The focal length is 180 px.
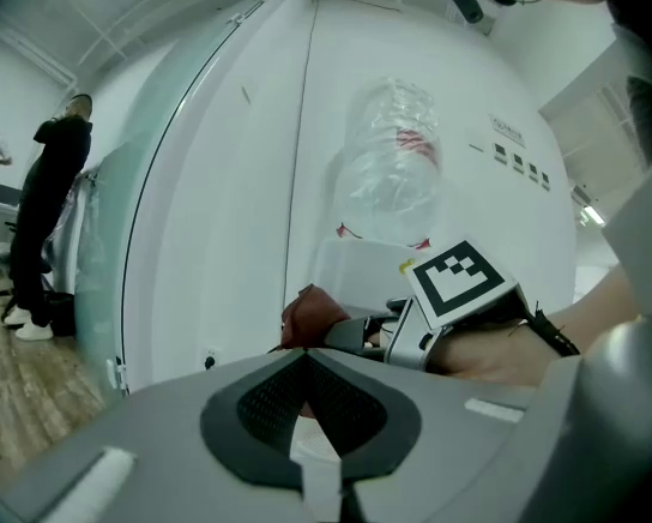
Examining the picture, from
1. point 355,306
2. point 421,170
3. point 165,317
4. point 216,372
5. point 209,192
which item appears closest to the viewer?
point 216,372

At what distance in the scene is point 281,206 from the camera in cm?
57.0

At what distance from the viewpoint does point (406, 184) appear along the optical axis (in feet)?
1.080

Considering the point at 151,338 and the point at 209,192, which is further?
the point at 209,192

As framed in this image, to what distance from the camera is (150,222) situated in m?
0.325

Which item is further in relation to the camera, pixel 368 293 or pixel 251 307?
pixel 251 307

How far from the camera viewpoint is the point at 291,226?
1.851 ft

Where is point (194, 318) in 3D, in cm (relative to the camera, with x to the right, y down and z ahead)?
(-46.5, 20.7, 53.2)

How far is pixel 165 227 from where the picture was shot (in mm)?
373

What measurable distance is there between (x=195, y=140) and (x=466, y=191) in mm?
949

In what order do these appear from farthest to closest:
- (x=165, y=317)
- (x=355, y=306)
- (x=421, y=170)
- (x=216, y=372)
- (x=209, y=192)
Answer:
(x=209, y=192) > (x=165, y=317) > (x=421, y=170) > (x=355, y=306) > (x=216, y=372)

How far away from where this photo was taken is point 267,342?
55.4 cm

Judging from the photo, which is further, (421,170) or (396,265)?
(421,170)

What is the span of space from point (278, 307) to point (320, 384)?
1.636 ft

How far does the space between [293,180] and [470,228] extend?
0.667 m

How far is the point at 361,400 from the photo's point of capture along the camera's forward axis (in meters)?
0.063

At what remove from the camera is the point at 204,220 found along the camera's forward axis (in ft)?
1.680

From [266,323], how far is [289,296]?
12.2 centimetres

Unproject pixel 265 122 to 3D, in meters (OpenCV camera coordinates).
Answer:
(-0.226, -0.551, 0.585)

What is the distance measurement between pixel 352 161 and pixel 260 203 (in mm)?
343

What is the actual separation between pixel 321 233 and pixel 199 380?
524 mm

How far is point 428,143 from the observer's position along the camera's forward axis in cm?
34.6

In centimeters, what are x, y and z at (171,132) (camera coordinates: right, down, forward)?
(-38.8, -34.0, 30.9)
